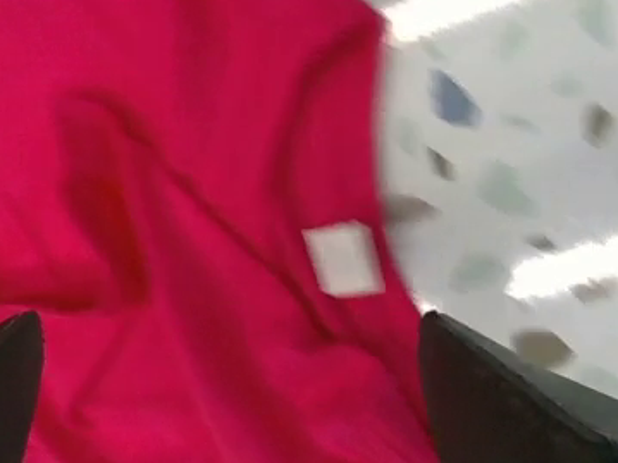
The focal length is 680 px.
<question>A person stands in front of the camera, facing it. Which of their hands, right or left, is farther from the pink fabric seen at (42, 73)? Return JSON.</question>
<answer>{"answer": "left"}</answer>
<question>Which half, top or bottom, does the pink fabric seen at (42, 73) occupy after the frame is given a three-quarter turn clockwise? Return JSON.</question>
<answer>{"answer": "bottom"}</answer>
